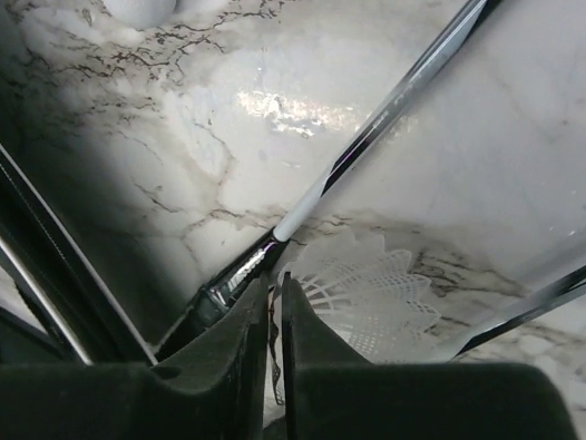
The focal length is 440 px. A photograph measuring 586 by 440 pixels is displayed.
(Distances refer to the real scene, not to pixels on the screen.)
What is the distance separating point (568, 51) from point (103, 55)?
0.179m

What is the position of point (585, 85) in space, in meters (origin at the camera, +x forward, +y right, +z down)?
(0.113, 0.076, -0.035)

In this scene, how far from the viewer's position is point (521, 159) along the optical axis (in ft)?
0.422

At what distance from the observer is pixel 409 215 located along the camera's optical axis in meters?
0.155

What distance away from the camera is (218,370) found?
0.073 metres

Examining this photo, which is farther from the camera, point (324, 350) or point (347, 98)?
point (347, 98)

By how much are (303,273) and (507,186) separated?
0.090m

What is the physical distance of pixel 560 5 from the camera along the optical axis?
10.8 cm

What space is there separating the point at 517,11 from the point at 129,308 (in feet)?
0.875

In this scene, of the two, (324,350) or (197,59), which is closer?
(324,350)

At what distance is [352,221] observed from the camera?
0.169 metres

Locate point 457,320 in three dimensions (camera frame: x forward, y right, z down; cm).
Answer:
(16.5, 6.2, 3.8)

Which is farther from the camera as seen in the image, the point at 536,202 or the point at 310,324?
the point at 536,202

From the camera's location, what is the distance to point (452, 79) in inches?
5.04

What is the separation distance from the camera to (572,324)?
0.471 ft

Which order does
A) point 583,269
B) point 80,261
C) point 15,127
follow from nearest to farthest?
point 583,269 < point 80,261 < point 15,127

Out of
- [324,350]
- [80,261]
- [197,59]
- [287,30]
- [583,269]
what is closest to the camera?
[324,350]

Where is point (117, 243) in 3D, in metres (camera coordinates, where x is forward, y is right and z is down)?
(0.260, -0.105, 0.014)

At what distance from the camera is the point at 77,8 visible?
190 millimetres

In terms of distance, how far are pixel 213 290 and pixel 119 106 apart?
0.096 meters

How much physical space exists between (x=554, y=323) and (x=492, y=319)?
0.019 m

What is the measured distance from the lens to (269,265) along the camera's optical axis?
18.3 centimetres

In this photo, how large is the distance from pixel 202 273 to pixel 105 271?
0.295 ft
